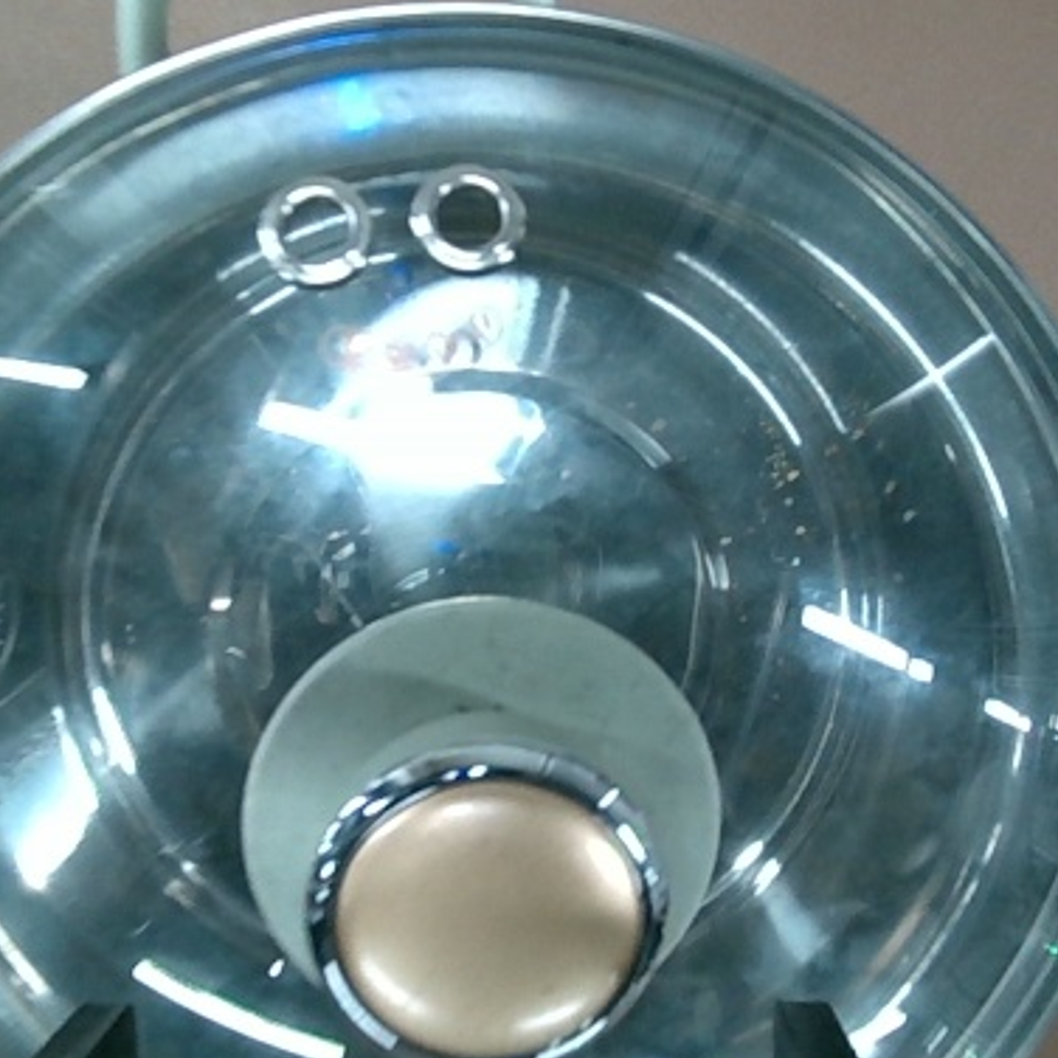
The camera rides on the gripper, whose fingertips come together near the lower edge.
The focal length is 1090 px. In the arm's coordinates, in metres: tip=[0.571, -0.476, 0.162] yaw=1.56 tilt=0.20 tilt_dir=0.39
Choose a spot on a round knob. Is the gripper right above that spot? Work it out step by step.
Round knob: at (482, 915)
Spot straight below the gripper: (446, 674)
Offset right in the picture ~ 0.005 m
Offset up in the picture ~ 0.032 m, after correcting for the viewing angle (in raw pixels, the point is below the landing spot)
Picture right, in the arm's axes = (cos(yaw), sin(yaw)) = (cos(1.56), sin(1.56)) = (0.011, 1.000)
Picture up, in the arm's axes = (-sin(yaw), cos(yaw)) = (-1.000, 0.011)
Move = offset right * picture right + offset up * picture up = 0.005 * (0.011, 1.000) + 0.032 * (-1.000, 0.011) = (-0.032, 0.005) m
Goal = tip + move = (0.571, -0.476) + (-0.032, 0.005) = (0.539, -0.471) m
Length of the move = sqrt((-0.032)**2 + 0.005**2) = 0.032 m
Lined up (within 0.02 m)? 0.032 >= 0.02, so no
